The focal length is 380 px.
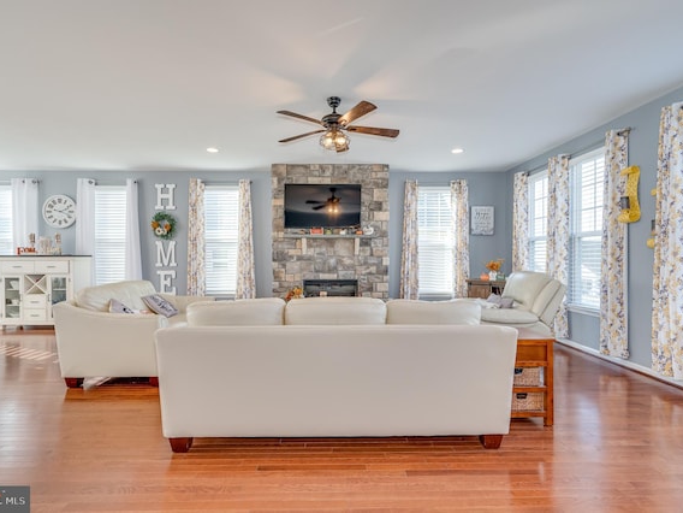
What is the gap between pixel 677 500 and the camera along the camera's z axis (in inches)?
75.9

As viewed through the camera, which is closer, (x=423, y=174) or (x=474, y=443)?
(x=474, y=443)

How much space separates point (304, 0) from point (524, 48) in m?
1.70

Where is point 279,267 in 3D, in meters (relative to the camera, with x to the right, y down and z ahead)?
(-1.08, 0.20, 6.61)

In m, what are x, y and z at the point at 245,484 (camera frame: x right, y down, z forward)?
(-0.51, 1.21, 2.00)

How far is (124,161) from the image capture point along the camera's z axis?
6.21m

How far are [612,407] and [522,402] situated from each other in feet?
3.18

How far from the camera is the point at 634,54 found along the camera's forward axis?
301cm

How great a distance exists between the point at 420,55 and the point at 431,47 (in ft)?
0.43

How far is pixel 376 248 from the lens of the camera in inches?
263

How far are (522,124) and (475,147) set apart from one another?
97cm

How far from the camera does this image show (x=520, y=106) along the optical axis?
4046 mm

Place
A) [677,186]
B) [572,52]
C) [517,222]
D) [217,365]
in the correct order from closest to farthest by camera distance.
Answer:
[217,365] < [572,52] < [677,186] < [517,222]

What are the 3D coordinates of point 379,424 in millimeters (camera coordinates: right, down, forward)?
(225, 1000, 2272)

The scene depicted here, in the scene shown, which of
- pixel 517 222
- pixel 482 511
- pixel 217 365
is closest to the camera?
pixel 482 511

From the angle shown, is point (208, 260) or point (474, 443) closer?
point (474, 443)

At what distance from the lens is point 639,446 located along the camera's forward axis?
8.08ft

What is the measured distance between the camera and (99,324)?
348 cm

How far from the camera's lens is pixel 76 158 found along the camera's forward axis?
19.5 feet

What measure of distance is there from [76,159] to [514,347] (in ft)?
22.3

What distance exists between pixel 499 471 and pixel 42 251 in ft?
24.4

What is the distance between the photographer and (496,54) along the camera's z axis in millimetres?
2957

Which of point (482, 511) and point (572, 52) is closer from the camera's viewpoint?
point (482, 511)
